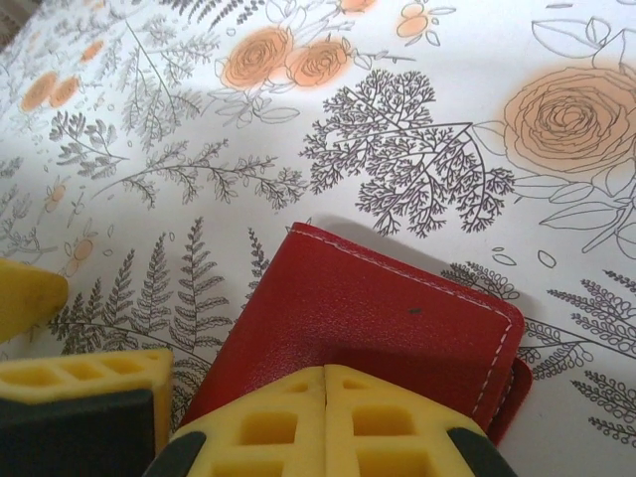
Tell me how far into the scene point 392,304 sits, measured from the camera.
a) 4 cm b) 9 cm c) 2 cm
b) 9 cm
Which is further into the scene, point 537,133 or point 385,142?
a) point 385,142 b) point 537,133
a) point 385,142
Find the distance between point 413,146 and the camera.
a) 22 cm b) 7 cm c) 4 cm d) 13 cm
d) 13 cm
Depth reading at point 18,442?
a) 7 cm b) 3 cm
a) 7 cm
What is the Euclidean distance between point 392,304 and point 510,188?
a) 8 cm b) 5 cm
b) 5 cm
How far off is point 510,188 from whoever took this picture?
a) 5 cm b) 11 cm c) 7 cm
b) 11 cm
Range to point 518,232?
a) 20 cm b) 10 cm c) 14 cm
b) 10 cm
